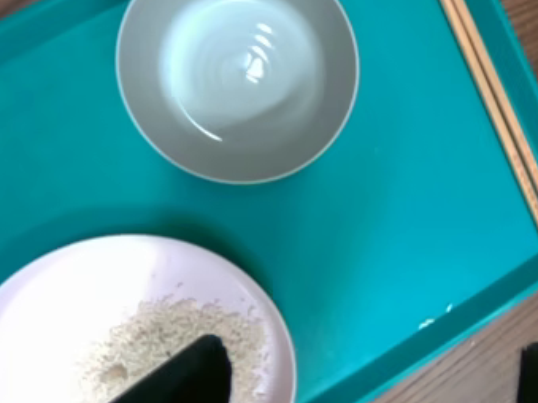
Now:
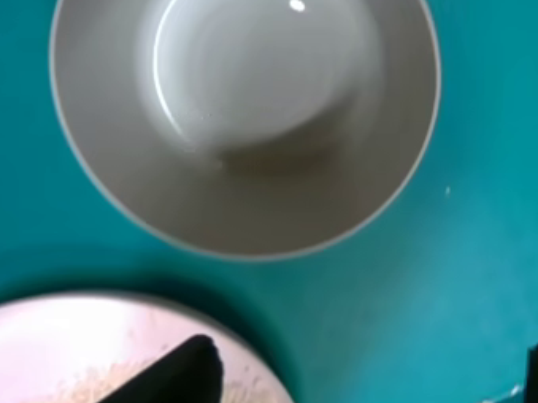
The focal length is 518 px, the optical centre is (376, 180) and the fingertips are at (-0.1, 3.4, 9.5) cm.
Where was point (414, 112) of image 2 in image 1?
[344, 87]
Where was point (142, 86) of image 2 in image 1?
[163, 88]
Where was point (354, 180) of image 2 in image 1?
[304, 139]
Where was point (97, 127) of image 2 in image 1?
[140, 107]
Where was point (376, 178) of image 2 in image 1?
[319, 135]
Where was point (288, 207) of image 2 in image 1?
[264, 159]
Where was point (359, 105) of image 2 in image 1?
[307, 92]
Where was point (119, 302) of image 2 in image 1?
[145, 242]
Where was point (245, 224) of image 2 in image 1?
[237, 170]
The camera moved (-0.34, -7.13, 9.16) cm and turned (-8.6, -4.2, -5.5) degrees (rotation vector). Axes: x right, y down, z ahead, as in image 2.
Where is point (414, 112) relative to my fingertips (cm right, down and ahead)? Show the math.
Match in image 1: (344, 87)
Lens distortion: small
With the camera's turn undone = (344, 87) rotated by (8.6, 4.2, 5.5) degrees = (395, 3)
Shift in y = 3 − 112 = -109 px
Pixels from centre = 3 − 180 = -177 px
Depth = (focal length × move down − pixels from centre × move ahead) / shift = (518 × (-7.13) − (-177) × 9.16) / (-109) = (-3693.34 − (-1621.32)) / (-109) = -2072.02 / (-109) = 19.0 cm
Right of the camera = (x − centre x) × depth / focal length = (414 − 376) × 19.0 / 518 = 1.4 cm
Down from the camera = (y − centre y) × depth / focal length = (112 − 180) × 19.0 / 518 = -2.5 cm
From the fingertips = (right, down, depth) − fingertips = (1.4, -2.5, 19.0) − (-0.1, 3.4, 9.5) = (1.5, -5.9, 9.5) cm
Between the fingers? no
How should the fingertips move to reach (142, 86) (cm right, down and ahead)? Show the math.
Match in image 1: (163, 88)
Lens distortion: small
With the camera's turn undone = (163, 88) rotated by (8.6, 4.2, 5.5) degrees = (212, -10)
Shift in y = -10 − 86 = -96 px
Pixels from centre = -10 − 180 = -190 px
Depth = (focal length × move down − pixels from centre × move ahead) / shift = (518 × (-7.13) − (-190) × 9.16) / (-96) = (-3693.34 − (-1740.4)) / (-96) = -1952.94 / (-96) = 20.3 cm
Right of the camera = (x − centre x) × depth / focal length = (142 − 376) × 20.3 / 518 = -9.2 cm
Down from the camera = (y − centre y) × depth / focal length = (86 − 180) × 20.3 / 518 = -3.7 cm
From the fingertips = (right, down, depth) − fingertips = (-9.2, -3.7, 20.3) − (-0.1, 3.4, 9.5) = (-9.1, -7.1, 10.8) cm
Between the fingers? no
